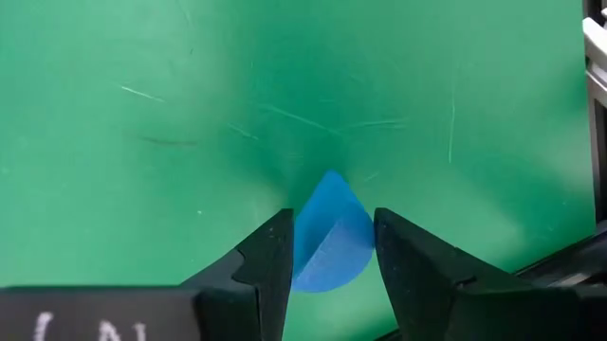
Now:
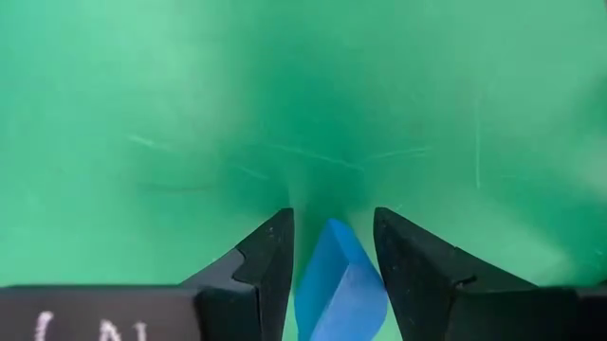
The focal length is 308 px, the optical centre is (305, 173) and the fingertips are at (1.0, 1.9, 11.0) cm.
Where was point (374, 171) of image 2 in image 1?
[355, 139]
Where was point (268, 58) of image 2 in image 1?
[262, 20]
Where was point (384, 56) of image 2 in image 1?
[370, 29]
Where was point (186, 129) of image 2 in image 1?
[178, 83]
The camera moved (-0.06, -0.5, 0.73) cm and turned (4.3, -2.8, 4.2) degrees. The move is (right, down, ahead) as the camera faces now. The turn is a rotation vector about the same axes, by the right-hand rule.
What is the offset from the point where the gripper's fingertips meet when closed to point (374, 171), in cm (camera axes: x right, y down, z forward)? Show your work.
In image 1: (355, 139)
Lens distortion: small, but there's too little parallax to triangulate reliably
Depth ≈ 11.1 cm
Right of the camera = (x − centre x) × depth / focal length = (374 − 305) × 11.1 / 308 = 2.5 cm
Down from the camera = (y − centre y) × depth / focal length = (171 − 173) × 11.1 / 308 = -0.1 cm
From the fingertips = (right, down, depth) − fingertips = (2.5, -0.1, 11.1) − (1.0, 1.9, 11.0) = (1.5, -2.0, 0.1) cm
Would the fingertips close on that exact spot? maybe
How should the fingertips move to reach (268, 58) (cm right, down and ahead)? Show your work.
In image 1: (262, 20)
Lens distortion: small
Without the rotation = (262, 20) rotated by (-4.3, 2.8, -4.2) degrees = (269, 51)
Parallax in y = 51 − 58 = -7 px, too small to triangulate
Depth ≈ 9.7 cm
Right of the camera = (x − centre x) × depth / focal length = (268 − 305) × 9.7 / 308 = -1.2 cm
Down from the camera = (y − centre y) × depth / focal length = (58 − 173) × 9.7 / 308 = -3.6 cm
From the fingertips = (right, down, depth) − fingertips = (-1.2, -3.6, 9.7) − (1.0, 1.9, 11.0) = (-2.2, -5.5, -1.3) cm
Would the fingertips close on that exact spot? no
